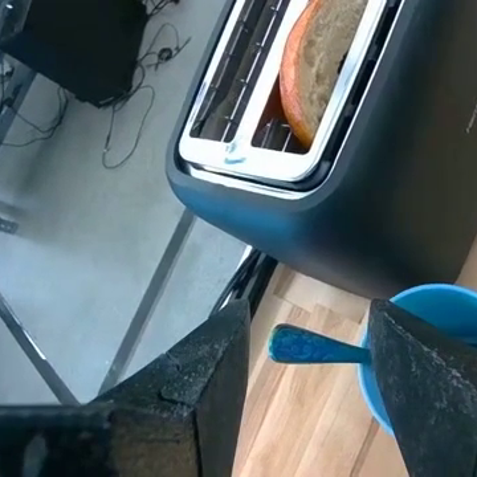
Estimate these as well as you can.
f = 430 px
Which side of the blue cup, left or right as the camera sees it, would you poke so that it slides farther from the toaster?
Left.
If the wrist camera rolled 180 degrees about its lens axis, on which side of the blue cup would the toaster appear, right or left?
Right.
